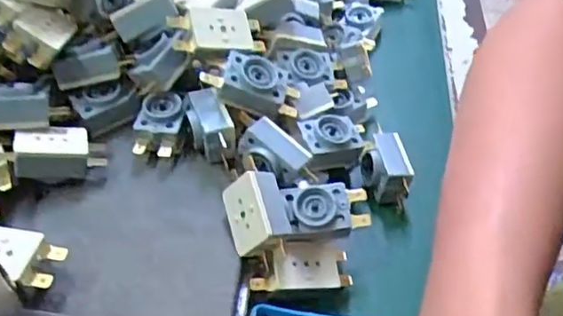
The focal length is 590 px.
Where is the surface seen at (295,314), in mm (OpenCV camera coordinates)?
(7, 78, 295)

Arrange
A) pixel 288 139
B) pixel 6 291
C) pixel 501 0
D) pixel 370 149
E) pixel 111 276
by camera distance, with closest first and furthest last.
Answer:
pixel 6 291, pixel 111 276, pixel 288 139, pixel 370 149, pixel 501 0

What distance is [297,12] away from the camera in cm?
41.0

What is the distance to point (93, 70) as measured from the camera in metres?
0.351

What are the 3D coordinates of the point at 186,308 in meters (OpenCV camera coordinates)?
(-0.047, 0.075, 0.292)

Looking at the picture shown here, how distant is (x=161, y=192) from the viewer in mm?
332

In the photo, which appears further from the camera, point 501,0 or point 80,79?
point 501,0

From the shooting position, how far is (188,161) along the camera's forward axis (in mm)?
349

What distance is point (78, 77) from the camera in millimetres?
350

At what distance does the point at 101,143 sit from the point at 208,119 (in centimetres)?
7.2

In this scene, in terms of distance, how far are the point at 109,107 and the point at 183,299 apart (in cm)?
13.0

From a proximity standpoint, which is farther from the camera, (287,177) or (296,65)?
(296,65)

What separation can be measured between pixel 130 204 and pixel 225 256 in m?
0.064

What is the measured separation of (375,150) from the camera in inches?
14.65

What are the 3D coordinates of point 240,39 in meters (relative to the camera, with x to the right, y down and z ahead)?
(-0.025, -0.071, 0.353)

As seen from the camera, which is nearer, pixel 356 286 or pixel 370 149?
pixel 356 286

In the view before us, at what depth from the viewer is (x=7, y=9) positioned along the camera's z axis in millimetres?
325

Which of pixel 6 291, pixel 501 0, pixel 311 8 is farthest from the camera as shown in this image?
pixel 501 0

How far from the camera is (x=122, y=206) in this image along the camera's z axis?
1.074ft

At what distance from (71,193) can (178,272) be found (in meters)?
0.082

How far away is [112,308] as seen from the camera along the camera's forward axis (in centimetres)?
29.0

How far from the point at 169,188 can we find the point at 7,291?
10.4cm

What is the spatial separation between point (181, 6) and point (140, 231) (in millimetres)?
145
